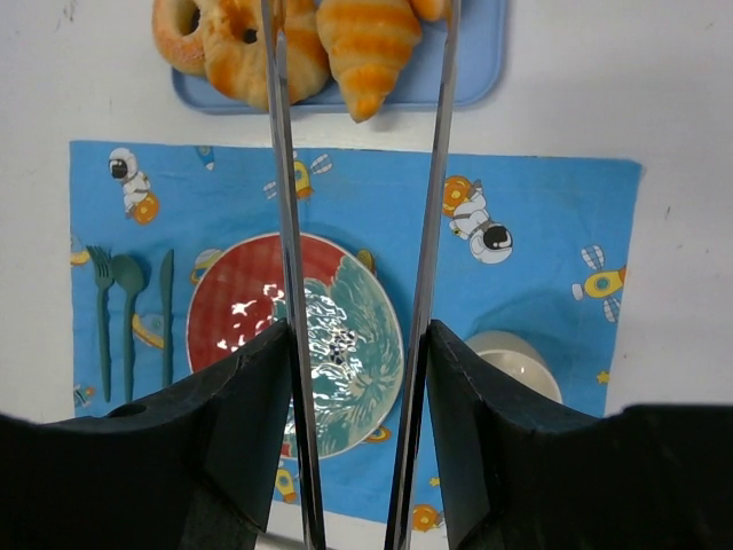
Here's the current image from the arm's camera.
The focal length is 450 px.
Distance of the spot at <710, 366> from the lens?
Depth: 14.3 inches.
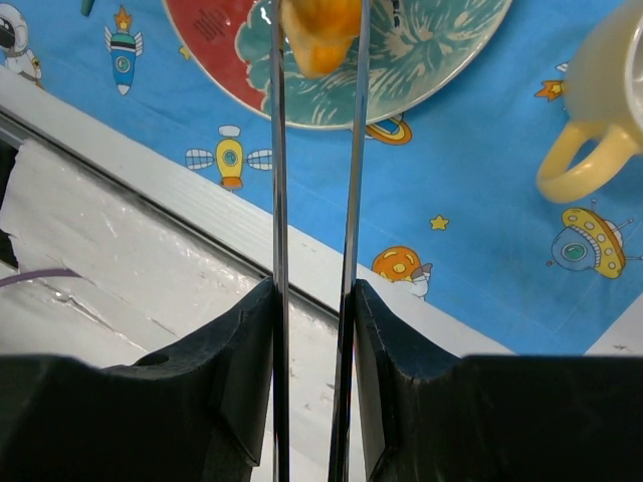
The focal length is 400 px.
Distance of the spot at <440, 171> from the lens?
Depth: 10.3 inches.
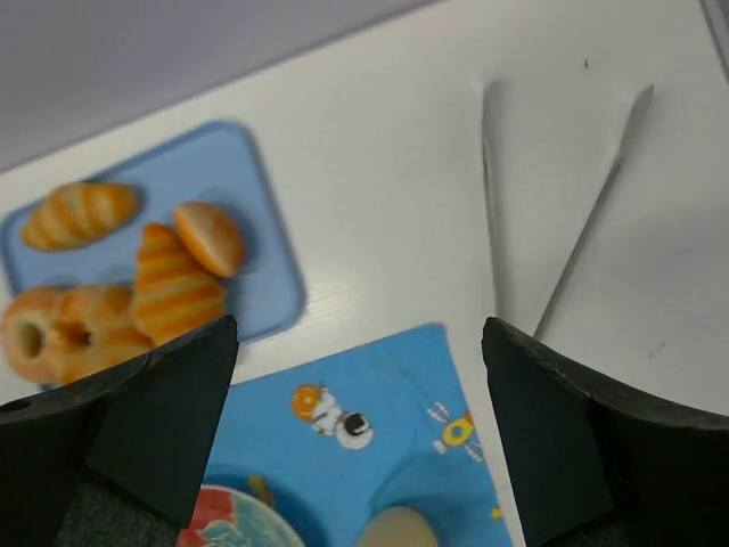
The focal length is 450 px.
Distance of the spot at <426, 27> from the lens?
Depth: 16.5 inches.
